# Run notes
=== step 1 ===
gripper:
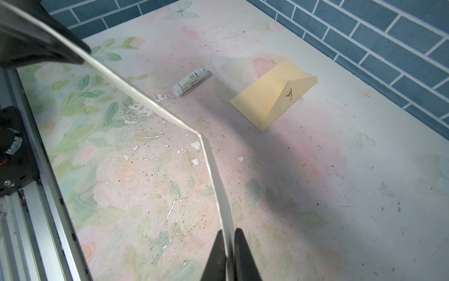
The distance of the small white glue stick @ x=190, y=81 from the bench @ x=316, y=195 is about 36.2 cm.
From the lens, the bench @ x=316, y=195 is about 30.8 cm away.
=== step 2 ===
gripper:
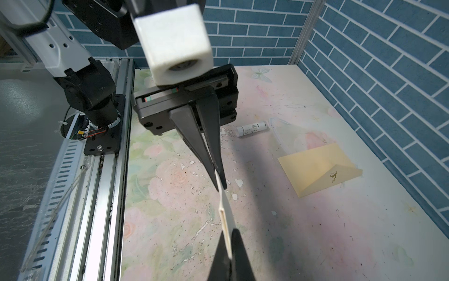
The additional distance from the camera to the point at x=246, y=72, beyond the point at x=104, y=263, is 39.3 cm.
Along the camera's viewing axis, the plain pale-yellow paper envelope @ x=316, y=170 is 43.9 cm out.
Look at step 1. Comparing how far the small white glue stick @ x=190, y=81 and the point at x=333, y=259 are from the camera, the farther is the small white glue stick @ x=190, y=81.
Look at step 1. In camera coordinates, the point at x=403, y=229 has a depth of 28.7 cm.
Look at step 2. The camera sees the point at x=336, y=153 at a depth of 48.5 cm.
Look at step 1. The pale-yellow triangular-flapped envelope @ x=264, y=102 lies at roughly 39.4 cm from the camera.
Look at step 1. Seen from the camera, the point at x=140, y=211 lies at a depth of 28.7 cm.
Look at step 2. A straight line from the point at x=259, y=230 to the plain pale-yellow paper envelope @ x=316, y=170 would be 23.1 cm long.
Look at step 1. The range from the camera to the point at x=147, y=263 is 25.6 cm.
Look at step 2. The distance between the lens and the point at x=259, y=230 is 33.4 cm.
